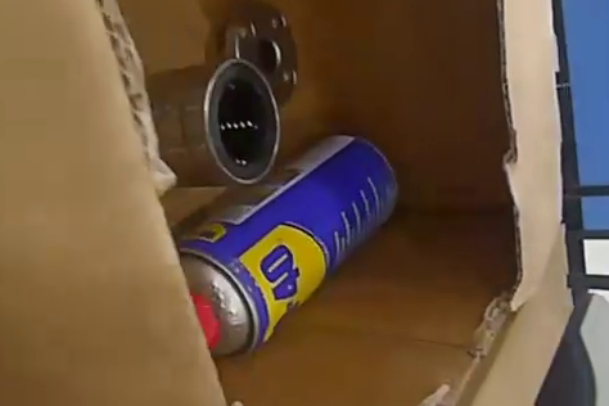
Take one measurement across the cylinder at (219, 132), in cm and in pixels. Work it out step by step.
Real span ≈ 5.0 cm
Opposite edges: (206, 67), (230, 184)
Span in pixels = √((230 − 206)² + (184 − 67)²) = 119 px
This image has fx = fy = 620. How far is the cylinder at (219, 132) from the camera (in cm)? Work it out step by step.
Distance = focal length × real span / span in pixels = 620 × 5.0 / 119 = 26.1 cm
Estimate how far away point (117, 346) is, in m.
0.116
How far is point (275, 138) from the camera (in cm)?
29.1
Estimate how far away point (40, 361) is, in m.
0.119
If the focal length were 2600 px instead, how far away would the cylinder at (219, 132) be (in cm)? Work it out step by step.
Distance = focal length × real span / span in pixels = 2600 × 5.0 / 119 = 109.2 cm
